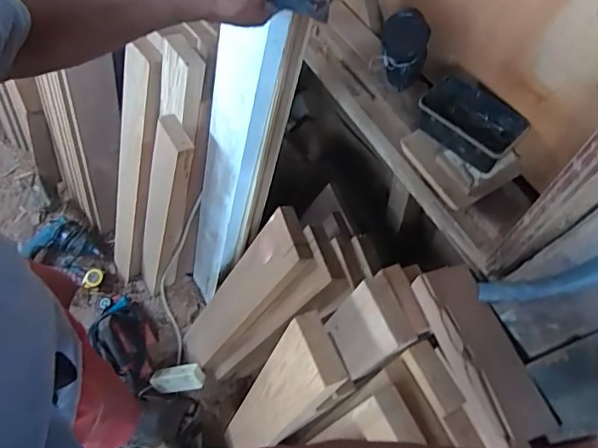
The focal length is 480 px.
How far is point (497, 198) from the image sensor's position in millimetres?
729

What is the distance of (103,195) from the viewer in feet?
4.457

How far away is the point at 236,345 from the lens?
3.728ft

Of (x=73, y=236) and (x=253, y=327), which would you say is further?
(x=73, y=236)

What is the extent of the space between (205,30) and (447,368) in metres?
0.738

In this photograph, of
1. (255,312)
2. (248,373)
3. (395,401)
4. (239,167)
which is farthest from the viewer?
(248,373)

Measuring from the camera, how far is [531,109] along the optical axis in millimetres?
634

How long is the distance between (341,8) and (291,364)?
0.628m

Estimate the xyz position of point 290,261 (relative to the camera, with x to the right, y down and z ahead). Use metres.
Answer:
(-0.015, 0.069, 0.872)

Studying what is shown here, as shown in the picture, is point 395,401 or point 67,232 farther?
point 67,232

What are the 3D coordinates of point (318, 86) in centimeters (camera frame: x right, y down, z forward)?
(4.9, -35.1, 121.3)

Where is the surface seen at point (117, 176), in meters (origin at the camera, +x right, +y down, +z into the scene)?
(-0.469, -0.124, 1.234)

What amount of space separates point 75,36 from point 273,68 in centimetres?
30.8

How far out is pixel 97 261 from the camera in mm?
1445

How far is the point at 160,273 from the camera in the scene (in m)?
1.372

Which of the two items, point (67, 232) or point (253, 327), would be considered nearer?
point (253, 327)

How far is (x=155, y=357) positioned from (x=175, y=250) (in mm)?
307

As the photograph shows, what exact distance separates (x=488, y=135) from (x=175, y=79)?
1.819 feet

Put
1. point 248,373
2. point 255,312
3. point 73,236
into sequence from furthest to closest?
point 73,236 → point 248,373 → point 255,312

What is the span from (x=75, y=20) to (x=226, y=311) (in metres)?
0.796

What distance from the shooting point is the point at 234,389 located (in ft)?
4.154

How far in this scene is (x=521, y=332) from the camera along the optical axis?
2.048 ft

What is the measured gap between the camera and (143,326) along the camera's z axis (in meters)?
1.322
